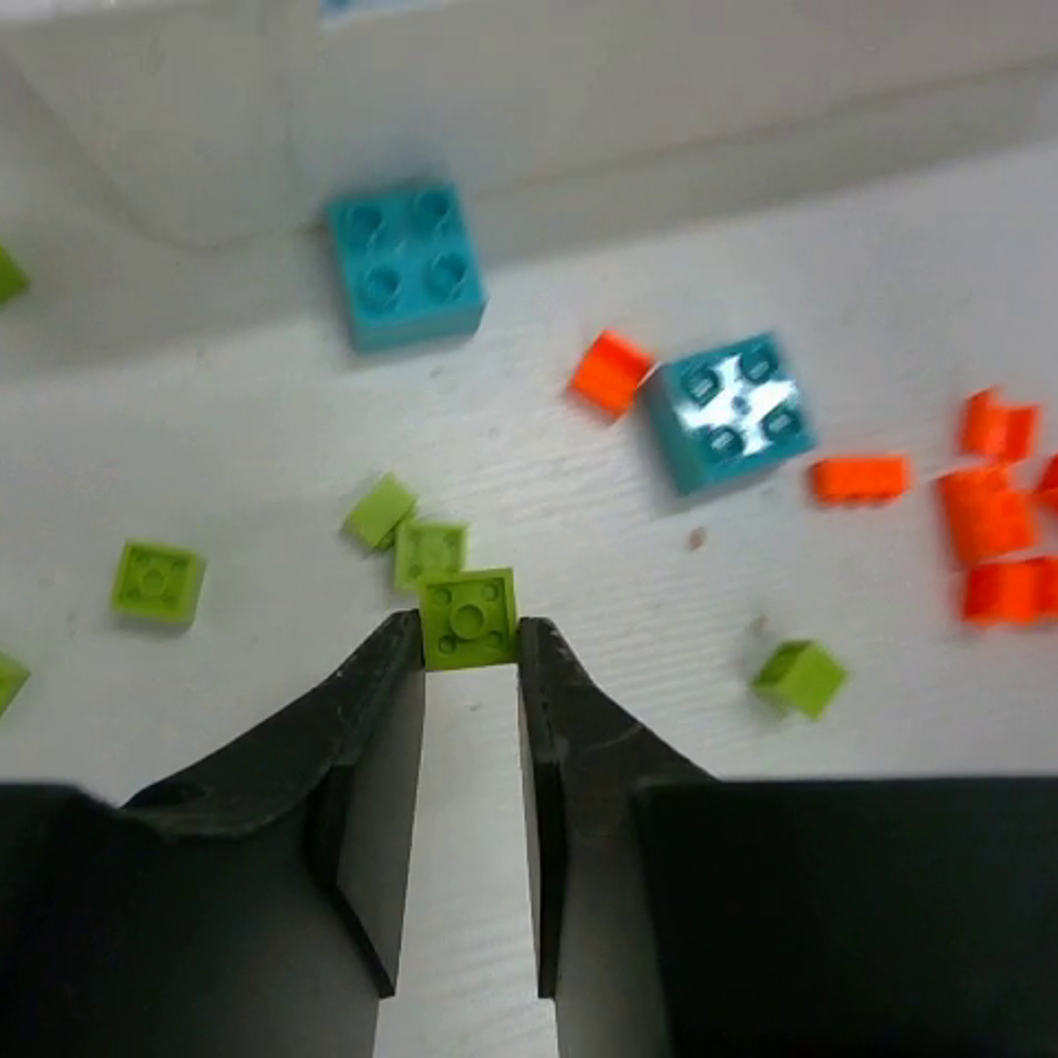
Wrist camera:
Query: The teal lego at pixel (726, 408) less wide than 2.3 in?
Result: Yes
Query: Give your best guess for how wide the orange lego at pixel (613, 369) is.
Result: 0.6 in
